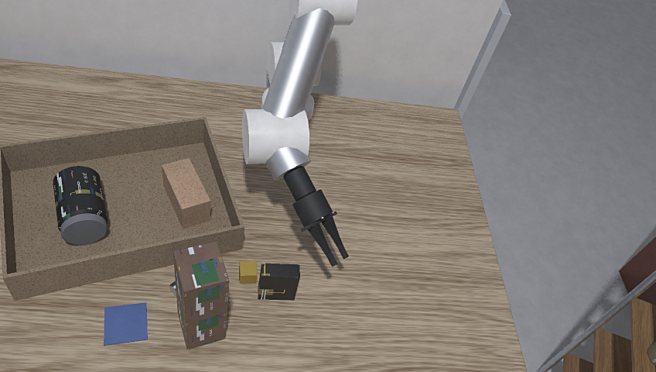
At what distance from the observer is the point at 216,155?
3.722 ft

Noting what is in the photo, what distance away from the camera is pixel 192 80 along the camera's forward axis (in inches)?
54.22

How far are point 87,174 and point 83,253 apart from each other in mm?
147

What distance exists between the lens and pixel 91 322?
3.108 feet

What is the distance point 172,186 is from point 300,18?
15.74 inches

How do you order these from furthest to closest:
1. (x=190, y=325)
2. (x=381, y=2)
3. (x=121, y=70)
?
(x=121, y=70)
(x=381, y=2)
(x=190, y=325)

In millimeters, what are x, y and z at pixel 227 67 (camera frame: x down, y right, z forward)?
(-302, -256, 1412)

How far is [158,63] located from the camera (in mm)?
1398

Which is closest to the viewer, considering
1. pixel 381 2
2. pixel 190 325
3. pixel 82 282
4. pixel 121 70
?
pixel 190 325

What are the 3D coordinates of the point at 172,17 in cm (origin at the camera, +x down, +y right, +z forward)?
(-39.3, -36.4, 129.8)

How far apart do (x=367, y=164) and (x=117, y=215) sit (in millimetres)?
556

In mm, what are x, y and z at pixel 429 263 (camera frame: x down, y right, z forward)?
(159, 209, 1145)

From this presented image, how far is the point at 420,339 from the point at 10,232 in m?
0.765

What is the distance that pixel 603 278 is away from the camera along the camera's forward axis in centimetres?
219.1

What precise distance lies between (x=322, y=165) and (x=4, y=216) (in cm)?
63.7

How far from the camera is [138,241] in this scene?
1059 mm

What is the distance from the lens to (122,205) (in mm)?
1104

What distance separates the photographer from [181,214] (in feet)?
3.483

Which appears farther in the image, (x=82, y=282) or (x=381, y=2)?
(x=381, y=2)

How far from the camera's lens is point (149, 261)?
100.6 cm

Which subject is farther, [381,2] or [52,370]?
[381,2]

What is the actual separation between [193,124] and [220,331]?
46.9 cm

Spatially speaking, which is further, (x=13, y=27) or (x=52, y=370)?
(x=13, y=27)
